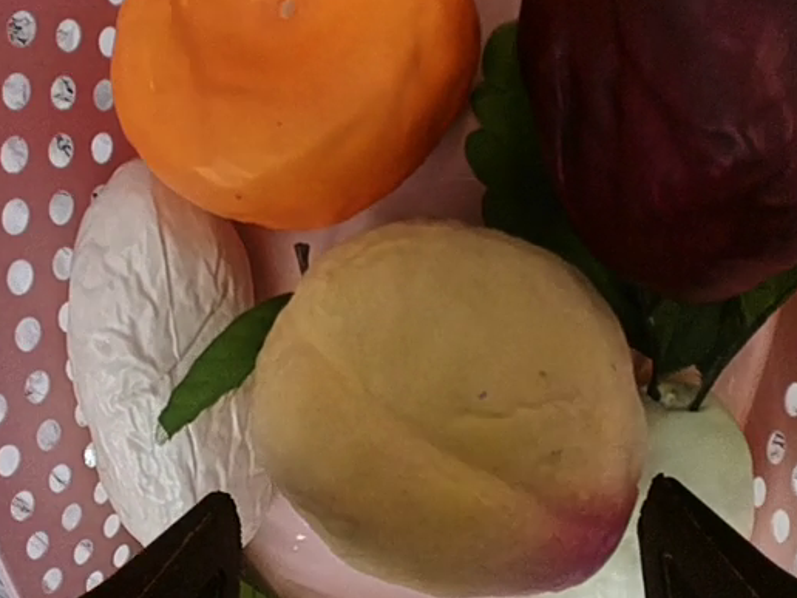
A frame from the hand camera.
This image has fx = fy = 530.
the yellow fruit at (448, 421) is the destination; in depth from the camera, the whitish vegetable at (159, 282) goes closer
Centring the whitish vegetable at (159, 282) horizontally in the photo means moving it to the right.
Measured along the camera's axes, the move that sends the orange ball at (297, 50) to where the yellow fruit at (448, 421) is comes to 1 inch to the right, 2 inches down and 0 inches back.
The answer for where the whitish vegetable at (159, 282) is vertically in the image relative to the orange ball at (297, 50) is down.
